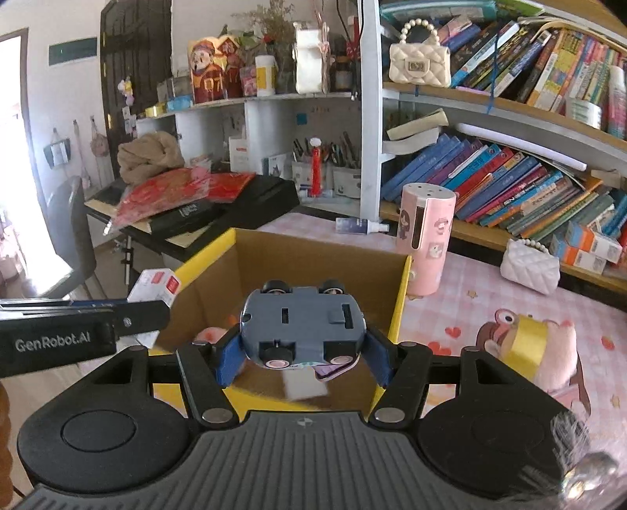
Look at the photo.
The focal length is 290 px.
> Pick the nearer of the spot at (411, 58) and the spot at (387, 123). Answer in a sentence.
Comparing the spot at (411, 58) and the spot at (387, 123), the smaller distance from the camera belongs to the spot at (411, 58).
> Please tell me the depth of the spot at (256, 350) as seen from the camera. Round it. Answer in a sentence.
Seen from the camera, the spot at (256, 350) lies at a depth of 11 centimeters.
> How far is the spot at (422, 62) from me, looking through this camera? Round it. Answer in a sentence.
The picture puts the spot at (422, 62) at a depth of 43 centimeters.
